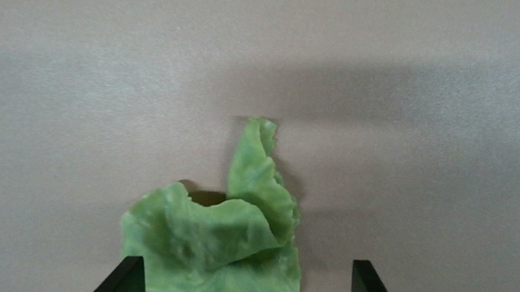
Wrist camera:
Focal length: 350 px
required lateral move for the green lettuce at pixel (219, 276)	left
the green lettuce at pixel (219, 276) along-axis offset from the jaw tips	0.03 meters
